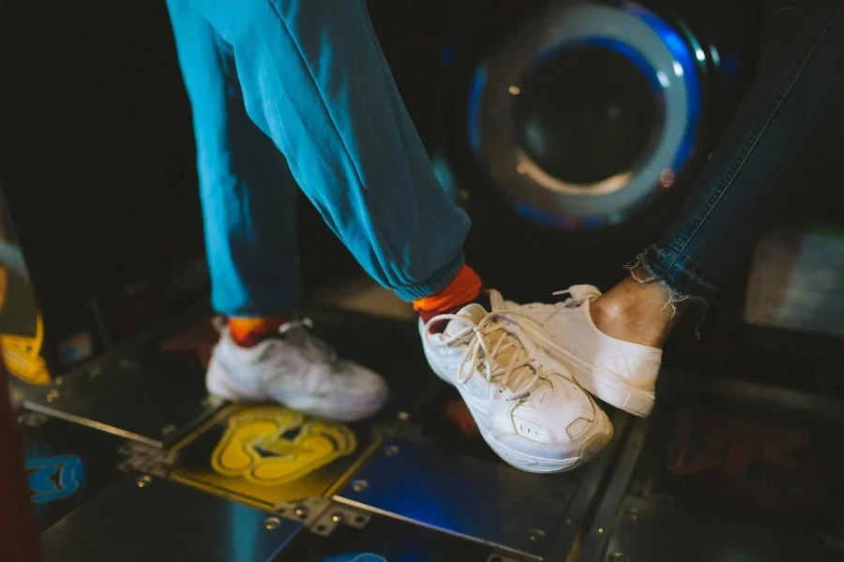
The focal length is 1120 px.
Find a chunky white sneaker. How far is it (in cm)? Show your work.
Pixel: (515, 391)
Opposite edges: (438, 316), (586, 460)
Span in pixels = sqrt((586 - 438)**2 + (460 - 316)**2) = 206 px
Actual span ~ 23.7 cm
Depth = focal length * actual span / span in pixels = 1120 * 23.7 / 206 = 128.9 cm
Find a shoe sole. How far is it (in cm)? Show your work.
Pixel: (529, 459)
Opposite edges: (428, 365), (585, 461)
Span in pixels = sqrt((585 - 428)**2 + (461 - 365)**2) = 184 px
Actual span ~ 21.1 cm
Depth = focal length * actual span / span in pixels = 1120 * 21.1 / 184 = 128.4 cm
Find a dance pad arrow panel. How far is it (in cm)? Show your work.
Pixel: (271, 455)
Opposite edges: (179, 459), (376, 448)
Span in pixels = sqrt((376 - 179)**2 + (459 - 448)**2) = 197 px
Actual span ~ 25.8 cm
Depth = focal length * actual span / span in pixels = 1120 * 25.8 / 197 = 146.7 cm
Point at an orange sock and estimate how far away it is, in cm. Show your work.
Pixel: (451, 295)
Opposite edges: (419, 313), (480, 278)
Span in pixels = sqrt((480 - 419)**2 + (313 - 278)**2) = 70 px
Actual span ~ 8.1 cm
Depth = focal length * actual span / span in pixels = 1120 * 8.1 / 70 = 129.6 cm
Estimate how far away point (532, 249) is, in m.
1.723
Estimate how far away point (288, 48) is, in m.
1.106
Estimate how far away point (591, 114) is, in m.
1.697
